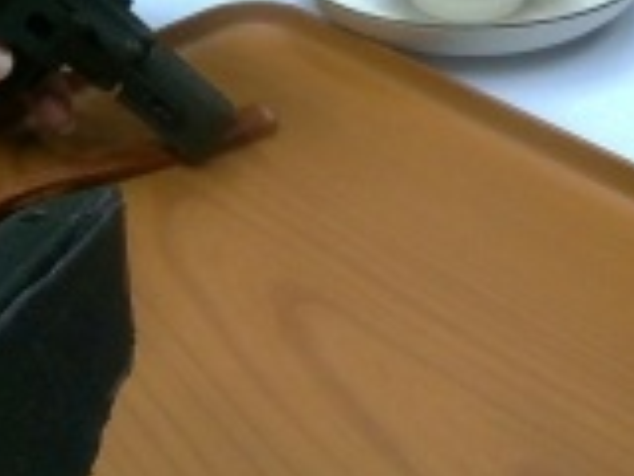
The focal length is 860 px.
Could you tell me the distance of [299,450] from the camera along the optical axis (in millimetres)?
235

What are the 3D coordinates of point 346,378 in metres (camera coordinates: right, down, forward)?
(0.009, 0.040, 0.251)

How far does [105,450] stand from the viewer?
9.35 inches

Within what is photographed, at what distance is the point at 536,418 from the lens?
23.5 cm

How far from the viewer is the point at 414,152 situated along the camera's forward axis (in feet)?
1.091

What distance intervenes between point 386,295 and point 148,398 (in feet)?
0.258

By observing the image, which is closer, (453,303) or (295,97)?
(453,303)

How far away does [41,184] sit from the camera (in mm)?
332

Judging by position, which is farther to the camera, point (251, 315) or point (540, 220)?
point (540, 220)

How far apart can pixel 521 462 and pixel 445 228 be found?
0.096 metres

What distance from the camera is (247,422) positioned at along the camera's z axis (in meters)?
0.243

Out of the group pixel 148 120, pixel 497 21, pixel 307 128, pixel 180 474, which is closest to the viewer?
pixel 180 474

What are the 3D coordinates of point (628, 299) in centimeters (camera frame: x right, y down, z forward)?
(9.8, 1.9, 26.6)

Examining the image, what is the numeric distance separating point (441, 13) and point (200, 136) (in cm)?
13.6

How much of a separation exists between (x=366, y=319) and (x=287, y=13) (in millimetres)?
197

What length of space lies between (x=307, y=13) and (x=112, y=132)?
112mm

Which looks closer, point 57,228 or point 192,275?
point 57,228

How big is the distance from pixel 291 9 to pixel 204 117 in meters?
0.117

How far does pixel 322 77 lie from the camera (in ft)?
1.246

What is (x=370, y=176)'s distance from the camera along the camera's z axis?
0.323 meters

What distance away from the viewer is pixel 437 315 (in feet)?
0.876

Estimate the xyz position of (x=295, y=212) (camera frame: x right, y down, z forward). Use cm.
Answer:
(-0.7, -0.9, 31.1)

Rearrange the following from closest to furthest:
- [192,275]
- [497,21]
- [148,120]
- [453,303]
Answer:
[453,303] → [192,275] → [148,120] → [497,21]
